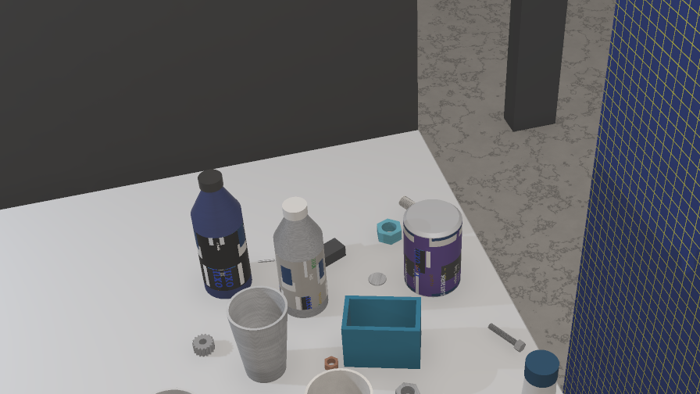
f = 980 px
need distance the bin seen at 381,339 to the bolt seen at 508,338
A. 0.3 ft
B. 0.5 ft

B

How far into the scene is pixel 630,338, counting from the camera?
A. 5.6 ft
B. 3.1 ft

A

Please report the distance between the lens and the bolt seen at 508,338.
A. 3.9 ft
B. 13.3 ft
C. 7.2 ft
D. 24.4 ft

A

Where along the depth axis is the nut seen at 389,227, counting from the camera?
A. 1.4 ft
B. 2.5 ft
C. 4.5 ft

C

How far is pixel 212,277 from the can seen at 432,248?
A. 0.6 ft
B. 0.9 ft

B

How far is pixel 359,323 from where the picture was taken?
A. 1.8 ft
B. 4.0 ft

B

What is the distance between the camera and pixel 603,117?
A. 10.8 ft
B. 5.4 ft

B

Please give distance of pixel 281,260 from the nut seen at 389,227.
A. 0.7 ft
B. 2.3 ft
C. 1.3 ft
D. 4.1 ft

A

